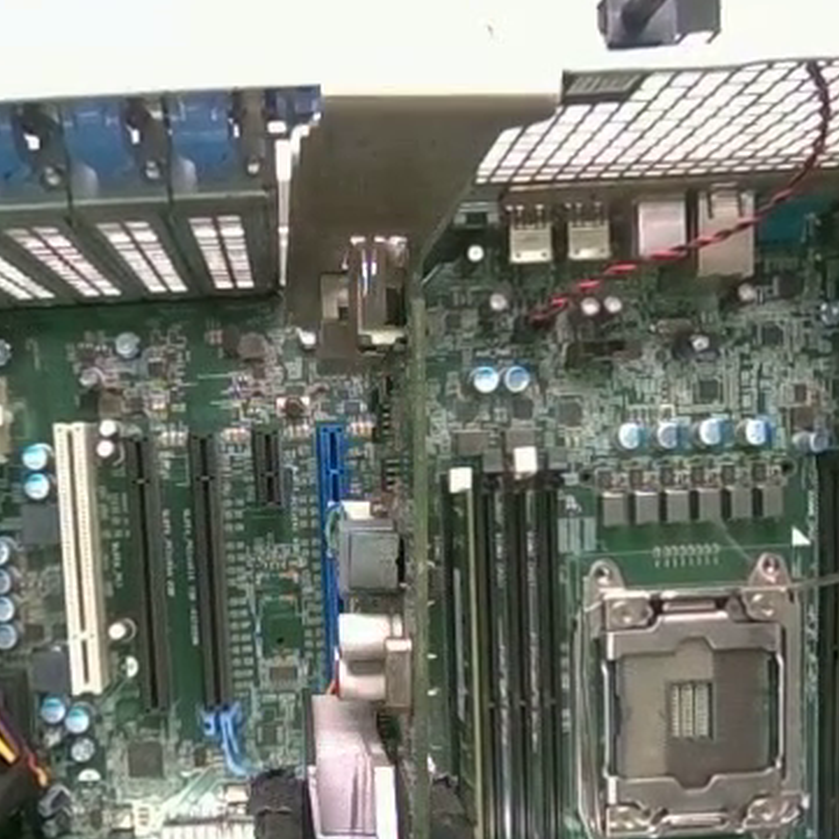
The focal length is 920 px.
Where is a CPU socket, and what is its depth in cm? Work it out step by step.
Location: (686, 670)
Endpoints: (687, 589), (693, 835)
Size in pixels = √((693 - 687)² + (835 - 589)²) = 246 px
Real size ≈ 8.3 cm
Depth = focal length · real size / size in pixels = 920 · 8.3 / 246 = 31.0 cm
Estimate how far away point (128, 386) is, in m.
0.294
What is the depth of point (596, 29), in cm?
14.4
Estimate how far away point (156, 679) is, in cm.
29.6
